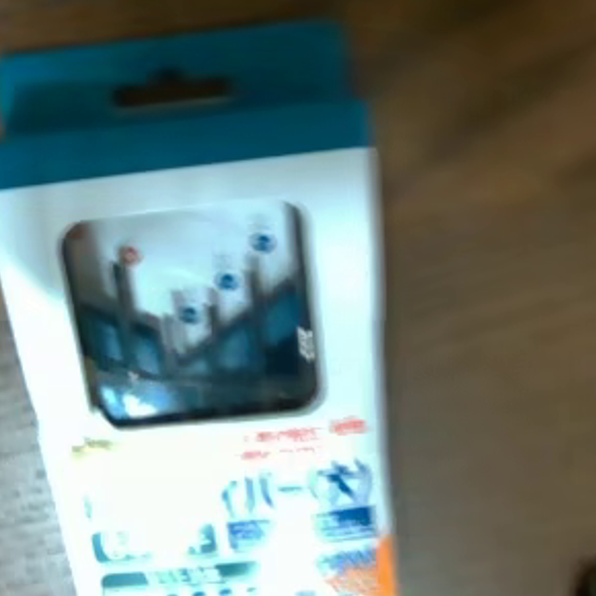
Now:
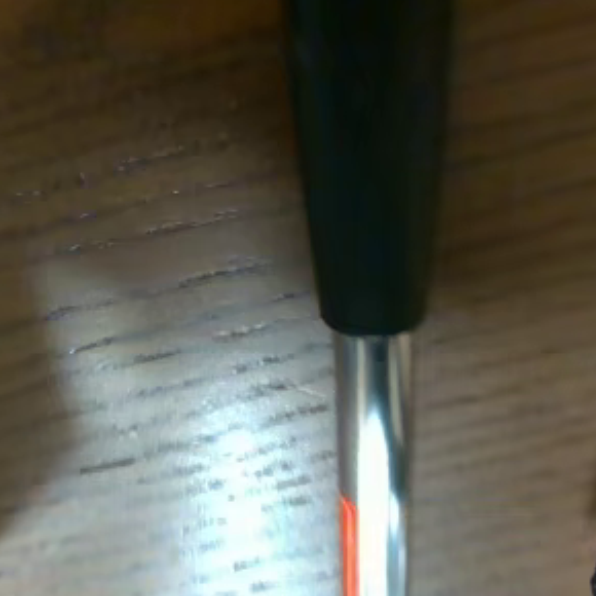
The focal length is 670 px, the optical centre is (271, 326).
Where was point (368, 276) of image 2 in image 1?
out of view
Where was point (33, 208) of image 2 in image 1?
[556, 247]
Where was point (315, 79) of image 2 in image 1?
out of view
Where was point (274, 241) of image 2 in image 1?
out of view
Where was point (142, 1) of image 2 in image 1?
out of view
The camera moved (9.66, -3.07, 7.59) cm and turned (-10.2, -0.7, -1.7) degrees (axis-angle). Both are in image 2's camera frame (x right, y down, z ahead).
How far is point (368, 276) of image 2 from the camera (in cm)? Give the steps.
In image 1: out of view, so can't triangulate
Depth by eye ≈ 7.2 cm
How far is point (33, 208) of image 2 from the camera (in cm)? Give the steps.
In image 1: (556, 247)
Lens distortion: small
With the camera's turn undone = (556, 247) rotated by (10.2, 0.7, 1.7) degrees = (581, 131)
Parallax in x = 581 - 33 = 548 px
Pixels from centre = 581 - 271 = 310 px
Depth = (focal length × move right - pixels from centre × move ahead) / parallax = (670 × 9.66 - 310 × 7.59) / 548 = (6472.2 - 2352.9) / 548 = 4119.3 / 548 = 7.5 cm
